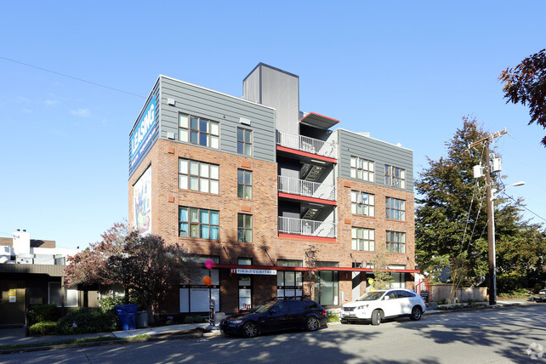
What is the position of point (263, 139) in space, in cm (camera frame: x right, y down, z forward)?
(-60, -259, 2859)

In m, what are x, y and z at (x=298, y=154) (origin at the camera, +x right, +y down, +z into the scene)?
(1.69, -1.81, 30.43)

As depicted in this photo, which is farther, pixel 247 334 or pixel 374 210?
pixel 374 210

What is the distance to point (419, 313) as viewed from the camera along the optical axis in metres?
21.8

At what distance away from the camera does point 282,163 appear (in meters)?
31.0

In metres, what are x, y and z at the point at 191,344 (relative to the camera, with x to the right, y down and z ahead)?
(-2.76, 5.50, 15.82)

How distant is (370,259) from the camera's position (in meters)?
33.3

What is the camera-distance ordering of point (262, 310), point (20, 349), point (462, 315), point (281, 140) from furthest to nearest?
point (281, 140), point (462, 315), point (262, 310), point (20, 349)

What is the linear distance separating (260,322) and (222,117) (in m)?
13.4

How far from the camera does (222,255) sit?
2562cm

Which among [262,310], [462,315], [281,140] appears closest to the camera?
[262,310]

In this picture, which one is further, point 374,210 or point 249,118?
point 374,210

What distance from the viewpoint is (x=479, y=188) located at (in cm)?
3952

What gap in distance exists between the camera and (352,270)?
1199 inches

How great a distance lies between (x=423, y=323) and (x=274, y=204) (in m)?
11.4

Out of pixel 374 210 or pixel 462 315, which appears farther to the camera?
pixel 374 210

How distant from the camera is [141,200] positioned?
28.0m

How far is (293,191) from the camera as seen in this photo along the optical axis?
1216 inches

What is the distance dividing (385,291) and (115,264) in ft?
39.2

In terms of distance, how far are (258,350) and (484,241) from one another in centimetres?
3257

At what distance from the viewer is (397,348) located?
1338 centimetres

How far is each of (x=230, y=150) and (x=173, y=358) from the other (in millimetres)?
15716

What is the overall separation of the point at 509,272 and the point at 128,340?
34.5 metres
